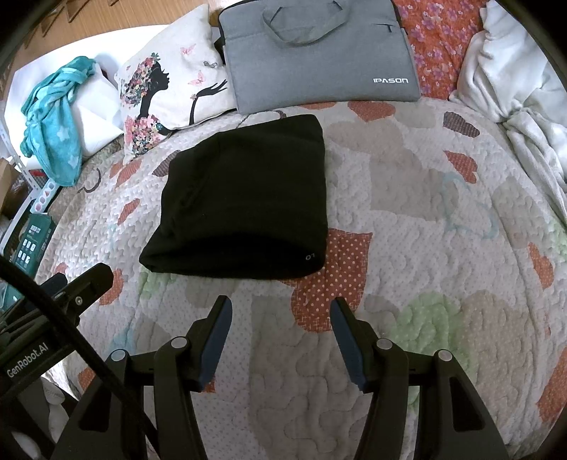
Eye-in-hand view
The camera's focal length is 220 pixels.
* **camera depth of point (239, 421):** 11.5 cm
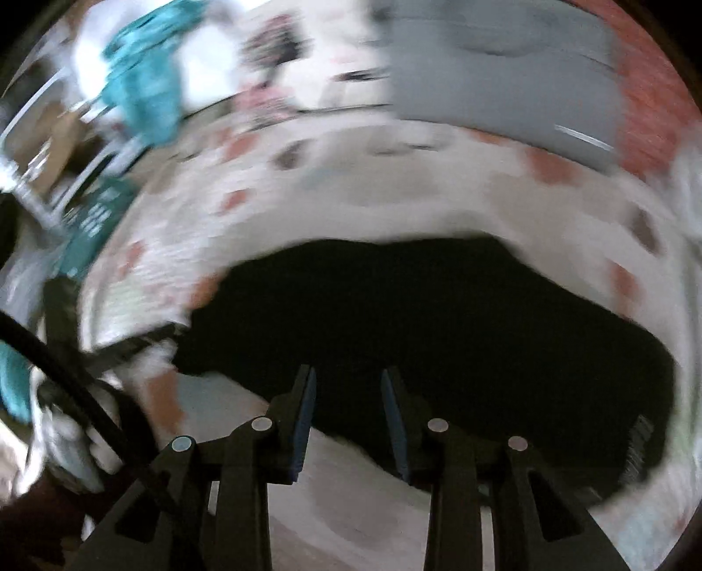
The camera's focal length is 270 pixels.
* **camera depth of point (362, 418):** 20.4 cm
